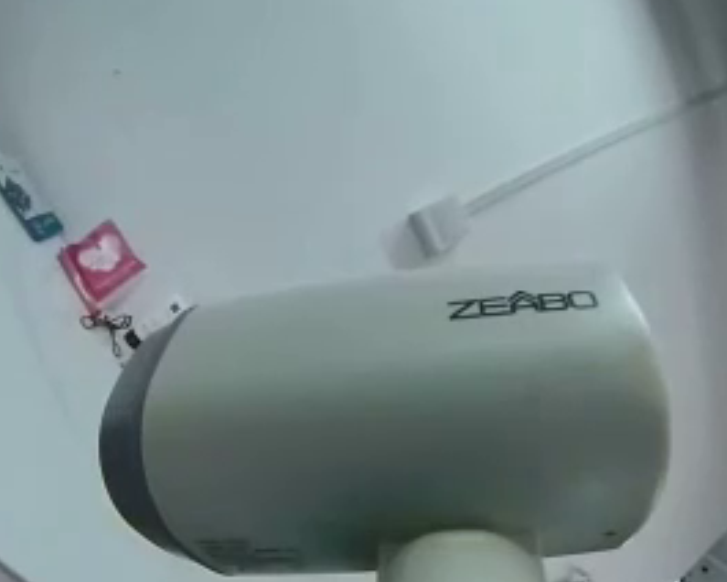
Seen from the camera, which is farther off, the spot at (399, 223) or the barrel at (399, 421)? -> The spot at (399, 223).
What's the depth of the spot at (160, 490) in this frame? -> 99mm.
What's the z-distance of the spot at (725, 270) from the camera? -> 1059mm.
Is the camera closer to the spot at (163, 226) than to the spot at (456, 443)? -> Nope.
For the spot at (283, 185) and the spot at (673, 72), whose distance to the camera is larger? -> The spot at (673, 72).
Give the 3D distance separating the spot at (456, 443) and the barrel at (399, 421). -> 14mm.
